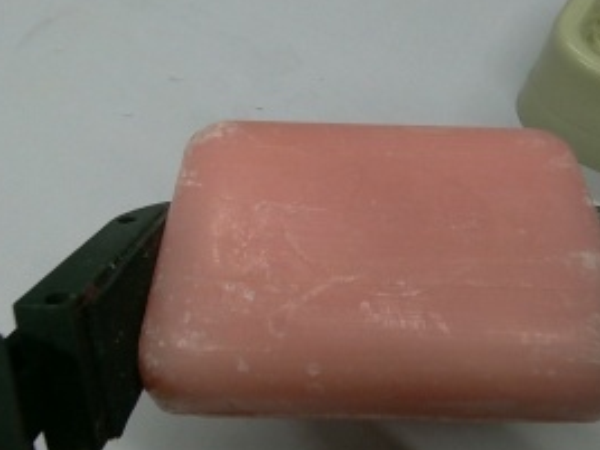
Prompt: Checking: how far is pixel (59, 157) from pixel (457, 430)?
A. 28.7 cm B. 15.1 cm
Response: B

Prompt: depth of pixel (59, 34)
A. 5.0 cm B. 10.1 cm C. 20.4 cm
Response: C

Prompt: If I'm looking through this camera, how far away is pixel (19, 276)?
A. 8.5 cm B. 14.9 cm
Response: B

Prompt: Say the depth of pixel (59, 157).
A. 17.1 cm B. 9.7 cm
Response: A

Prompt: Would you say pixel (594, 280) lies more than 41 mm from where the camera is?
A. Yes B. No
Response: A

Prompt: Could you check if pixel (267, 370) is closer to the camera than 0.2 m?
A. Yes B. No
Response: A

